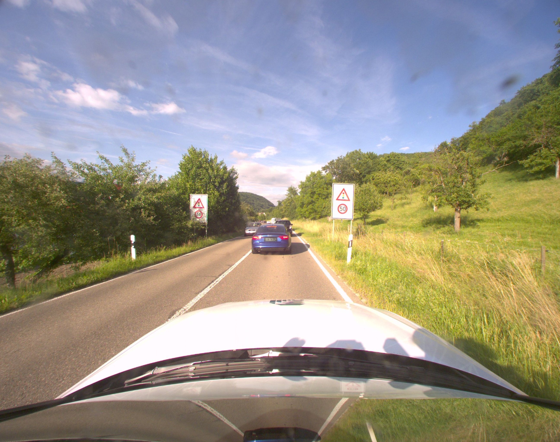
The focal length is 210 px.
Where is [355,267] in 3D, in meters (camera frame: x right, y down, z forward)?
(2.14, 1.41, 6.30)

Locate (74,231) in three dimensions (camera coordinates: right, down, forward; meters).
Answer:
(-8.49, 0.49, 8.49)

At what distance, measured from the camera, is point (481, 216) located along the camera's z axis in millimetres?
15085

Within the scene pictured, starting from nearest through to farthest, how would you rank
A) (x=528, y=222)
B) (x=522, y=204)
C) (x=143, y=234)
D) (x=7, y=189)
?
(x=7, y=189), (x=143, y=234), (x=528, y=222), (x=522, y=204)

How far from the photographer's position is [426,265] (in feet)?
20.3

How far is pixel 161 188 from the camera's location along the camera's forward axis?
1445 centimetres

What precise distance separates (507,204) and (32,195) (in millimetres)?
28672

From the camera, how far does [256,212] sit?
57.1 m

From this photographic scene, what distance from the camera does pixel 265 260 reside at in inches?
322

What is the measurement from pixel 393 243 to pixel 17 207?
49.1ft

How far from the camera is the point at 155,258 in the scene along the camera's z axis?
807 centimetres

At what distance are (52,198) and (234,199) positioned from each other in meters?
15.1

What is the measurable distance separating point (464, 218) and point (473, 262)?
1409 cm

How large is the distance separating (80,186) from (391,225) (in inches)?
964

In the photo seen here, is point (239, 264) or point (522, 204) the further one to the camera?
point (522, 204)

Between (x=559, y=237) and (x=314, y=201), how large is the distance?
40917mm

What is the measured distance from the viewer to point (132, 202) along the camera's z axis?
1138 centimetres

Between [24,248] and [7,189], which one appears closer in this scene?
[7,189]

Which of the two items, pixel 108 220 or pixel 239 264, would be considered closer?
pixel 239 264

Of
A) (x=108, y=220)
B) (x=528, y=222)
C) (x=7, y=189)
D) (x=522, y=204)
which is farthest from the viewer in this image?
(x=522, y=204)

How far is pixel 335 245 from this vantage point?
33.8ft

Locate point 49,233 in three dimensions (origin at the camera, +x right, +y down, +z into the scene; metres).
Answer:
(-8.43, 0.48, 7.54)

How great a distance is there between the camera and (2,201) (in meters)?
6.81
